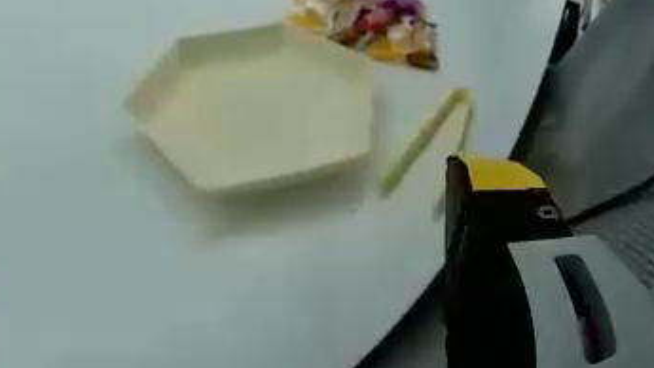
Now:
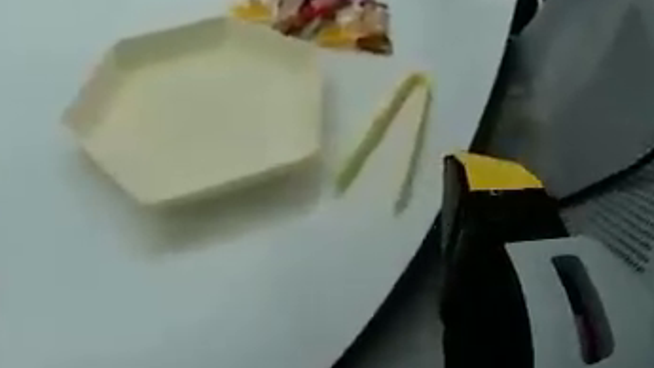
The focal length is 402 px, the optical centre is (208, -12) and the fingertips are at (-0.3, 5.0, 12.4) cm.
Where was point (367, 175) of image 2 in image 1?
[410, 181]
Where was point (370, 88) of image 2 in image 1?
[417, 101]
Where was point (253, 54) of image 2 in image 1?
[309, 60]
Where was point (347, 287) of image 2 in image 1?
[385, 283]
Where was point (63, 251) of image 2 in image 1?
[115, 231]
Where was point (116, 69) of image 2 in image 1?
[178, 64]
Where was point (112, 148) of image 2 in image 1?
[171, 137]
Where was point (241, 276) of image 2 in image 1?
[288, 265]
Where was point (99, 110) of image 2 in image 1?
[158, 102]
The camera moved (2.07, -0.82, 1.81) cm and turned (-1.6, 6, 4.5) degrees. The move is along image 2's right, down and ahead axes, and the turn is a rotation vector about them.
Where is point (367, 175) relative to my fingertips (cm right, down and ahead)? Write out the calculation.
In image 1: (410, 181)
Lens distortion: too large to triangulate
Depth ≈ 24.9 cm
Right of the camera ≈ 11.4 cm
Down from the camera ≈ 13.4 cm
Offset = (right, down, depth) − fingertips = (11.4, 13.4, 24.9) − (-0.3, 5.0, 12.4) = (11.7, 8.4, 12.5) cm
If I closed now, would that point be between the fingertips? no
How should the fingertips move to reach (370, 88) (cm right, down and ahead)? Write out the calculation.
In image 1: (417, 101)
Lens distortion: too large to triangulate
Depth ≈ 33.2 cm
Right of the camera ≈ 14.6 cm
Down from the camera ≈ 8.9 cm
Offset = (right, down, depth) − fingertips = (14.6, 8.9, 33.2) − (-0.3, 5.0, 12.4) = (14.9, 3.9, 20.8) cm
If I closed now, would that point be between the fingertips? no
